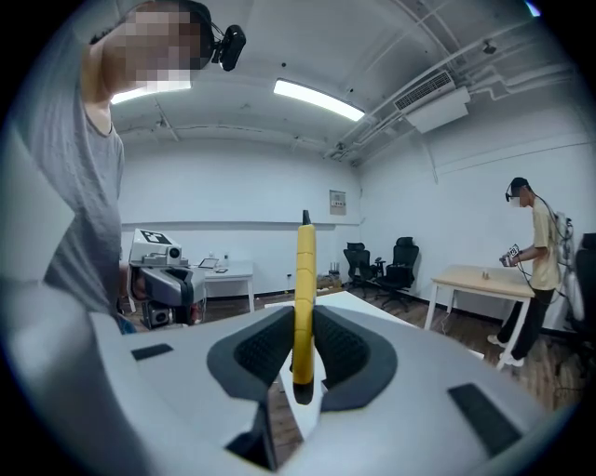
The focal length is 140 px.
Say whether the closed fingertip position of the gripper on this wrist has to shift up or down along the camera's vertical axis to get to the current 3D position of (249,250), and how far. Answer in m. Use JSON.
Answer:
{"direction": "down", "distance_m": 0.215}

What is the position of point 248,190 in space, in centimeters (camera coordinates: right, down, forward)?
(-101.5, -84.7, 240.4)

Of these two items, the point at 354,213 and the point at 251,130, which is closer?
the point at 251,130

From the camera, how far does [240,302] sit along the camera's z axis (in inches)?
89.36

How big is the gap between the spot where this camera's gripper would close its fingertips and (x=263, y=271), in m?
2.643

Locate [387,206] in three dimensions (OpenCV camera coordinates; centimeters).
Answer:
(170.0, -59.2, 255.1)

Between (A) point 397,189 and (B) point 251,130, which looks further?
(A) point 397,189

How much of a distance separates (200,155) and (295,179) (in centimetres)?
191.7

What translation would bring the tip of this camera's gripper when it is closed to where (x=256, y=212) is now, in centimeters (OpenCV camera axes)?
(-85.2, -48.9, 236.5)

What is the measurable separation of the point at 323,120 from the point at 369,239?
2.635 metres

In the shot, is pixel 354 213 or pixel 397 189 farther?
pixel 354 213

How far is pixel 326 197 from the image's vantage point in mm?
2956

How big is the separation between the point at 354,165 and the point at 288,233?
2.400 metres

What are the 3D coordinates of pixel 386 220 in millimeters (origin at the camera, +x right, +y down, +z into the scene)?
(1687, -311, 2586)

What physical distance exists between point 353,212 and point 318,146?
1.682 metres

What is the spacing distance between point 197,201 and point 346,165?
330.6 cm

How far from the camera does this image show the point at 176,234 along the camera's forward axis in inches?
79.84

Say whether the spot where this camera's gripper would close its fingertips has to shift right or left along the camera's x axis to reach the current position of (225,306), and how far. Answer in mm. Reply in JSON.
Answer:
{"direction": "left", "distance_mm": 1324}

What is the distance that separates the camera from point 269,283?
2.595 metres

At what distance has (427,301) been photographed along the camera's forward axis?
173.1cm

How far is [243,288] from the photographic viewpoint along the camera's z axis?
2430 millimetres

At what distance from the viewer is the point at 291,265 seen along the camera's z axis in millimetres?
2765

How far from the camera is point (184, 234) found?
208.4cm

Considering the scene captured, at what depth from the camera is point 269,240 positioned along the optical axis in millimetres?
2626

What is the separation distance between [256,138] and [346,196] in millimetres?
2311
